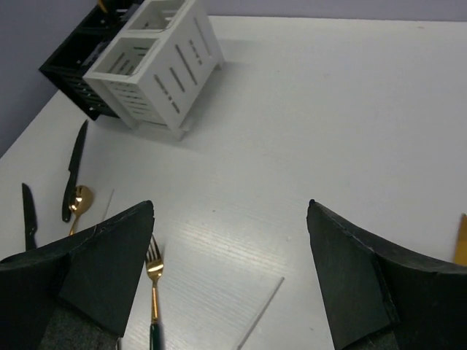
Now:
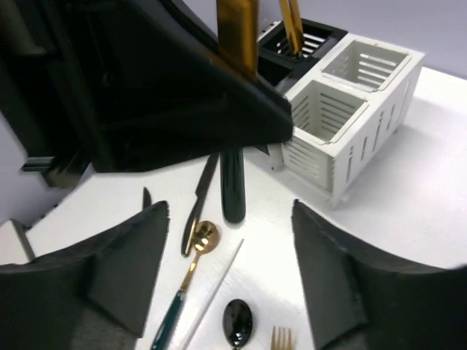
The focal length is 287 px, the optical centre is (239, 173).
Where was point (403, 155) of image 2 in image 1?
[227, 83]
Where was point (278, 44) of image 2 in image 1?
[102, 21]
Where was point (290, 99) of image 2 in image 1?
[103, 57]
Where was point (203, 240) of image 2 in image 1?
[77, 199]
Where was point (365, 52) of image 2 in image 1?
[164, 8]
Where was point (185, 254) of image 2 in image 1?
[66, 220]
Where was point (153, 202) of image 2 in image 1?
[32, 192]
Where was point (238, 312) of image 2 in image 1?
hidden
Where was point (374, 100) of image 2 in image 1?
[163, 36]
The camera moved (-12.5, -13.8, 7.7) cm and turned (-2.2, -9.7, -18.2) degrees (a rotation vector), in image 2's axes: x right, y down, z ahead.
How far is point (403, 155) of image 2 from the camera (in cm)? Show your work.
In image 1: (227, 83)
Lens distortion: small
Corrected for the turn = (227, 83) rotated by (2.2, 9.7, 18.2) degrees = (307, 78)
Parallax in x = 307 − 403 = -96 px
Pixels from centre = 307 − 239 = 68 px
Depth = (focal length × move right − pixels from centre × move ahead) / parallax = (287 × (-12.5) − 68 × 7.7) / (-96) = (-3587.5 − 523.6) / (-96) = -4111.1 / (-96) = 42.8 cm
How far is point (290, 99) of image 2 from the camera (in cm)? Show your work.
In image 1: (103, 57)
Lens distortion: small
Corrected for the turn = (103, 57) rotated by (2.2, 9.7, 18.2) degrees = (198, 22)
Parallax in x = 198 − 290 = -92 px
Pixels from centre = 198 − 239 = -41 px
Depth = (focal length × move right − pixels from centre × move ahead) / parallax = (287 × (-12.5) − (-41) × 7.7) / (-92) = (-3587.5 − (-315.7)) / (-92) = -3271.8 / (-92) = 35.6 cm
